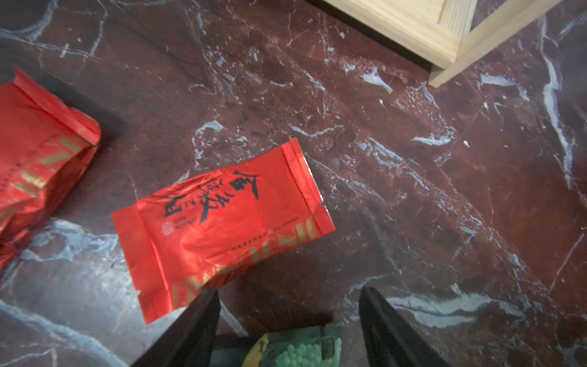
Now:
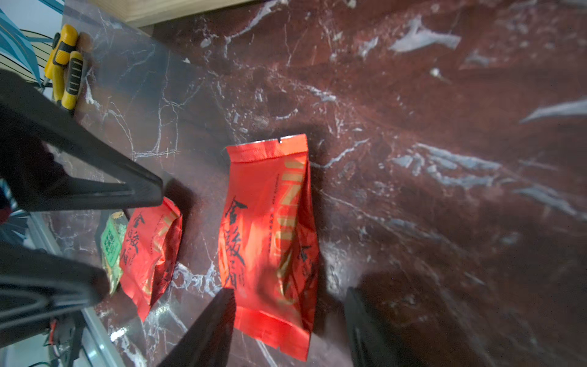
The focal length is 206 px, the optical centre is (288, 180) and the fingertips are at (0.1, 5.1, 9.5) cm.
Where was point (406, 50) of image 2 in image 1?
[368, 82]
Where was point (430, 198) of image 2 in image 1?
[373, 171]
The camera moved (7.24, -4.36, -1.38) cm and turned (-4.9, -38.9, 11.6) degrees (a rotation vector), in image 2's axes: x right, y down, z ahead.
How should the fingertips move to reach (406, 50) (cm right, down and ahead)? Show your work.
Same point in image 1: (368, 82)
Lens distortion: small
With the camera's turn undone = (368, 82) rotated by (4.9, 38.9, -11.6) degrees = (605, -83)
Shift in x = 605 - 406 = 199 px
Pixels from centre = 605 - 288 = 317 px
Depth = (focal length * move right - pixels from centre * move ahead) / shift = (206 * 7.24 - 317 * (-1.38)) / 199 = (1491.44 - (-437.46)) / 199 = 1928.9 / 199 = 9.7 cm
Right of the camera ~ 5.6 cm
Down from the camera ~ -5.7 cm
From the fingertips = (right, down, depth) - fingertips = (5.6, -5.7, 9.7) - (0.1, 5.1, 9.5) = (5.5, -10.8, 0.2) cm
Between the fingers? no
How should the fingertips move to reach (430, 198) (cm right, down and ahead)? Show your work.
Same point in image 1: (373, 171)
Lens distortion: small
With the camera's turn undone = (373, 171) rotated by (4.9, 38.9, -11.6) degrees = (656, 79)
Shift in x = 656 - 430 = 226 px
Pixels from centre = 656 - 288 = 368 px
Depth = (focal length * move right - pixels from centre * move ahead) / shift = (206 * 7.24 - 368 * (-1.38)) / 226 = (1491.44 - (-507.84)) / 226 = 1999.28 / 226 = 8.8 cm
Right of the camera = (x - centre x) * depth / focal length = (430 - 288) * 8.8 / 206 = 6.1 cm
Down from the camera = (y - centre y) * depth / focal length = (198 - 180) * 8.8 / 206 = 0.8 cm
From the fingertips = (right, down, depth) - fingertips = (6.1, 0.8, 8.8) - (0.1, 5.1, 9.5) = (6.0, -4.3, -0.7) cm
Between the fingers? no
